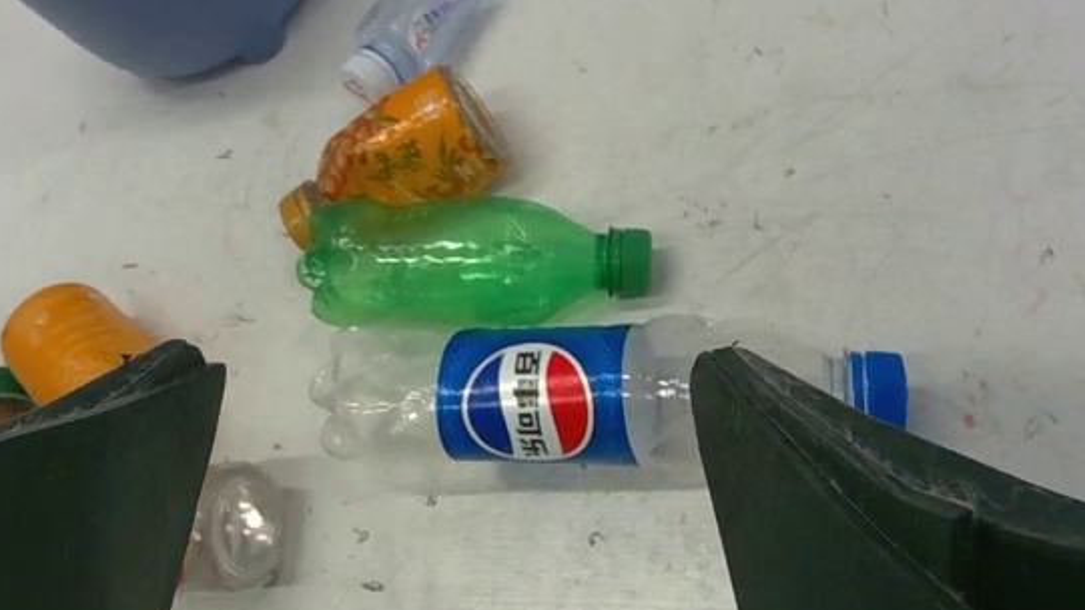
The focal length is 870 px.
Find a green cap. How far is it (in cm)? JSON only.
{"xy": [626, 239], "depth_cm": 38.0}
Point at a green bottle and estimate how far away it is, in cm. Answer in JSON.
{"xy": [472, 259], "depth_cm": 38.0}
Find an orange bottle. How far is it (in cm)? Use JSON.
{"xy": [71, 336], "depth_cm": 45.2}
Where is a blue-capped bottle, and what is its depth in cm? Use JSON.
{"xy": [566, 394], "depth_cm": 32.5}
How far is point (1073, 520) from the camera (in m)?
0.074
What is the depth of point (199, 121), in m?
0.589
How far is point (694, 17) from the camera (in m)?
0.459
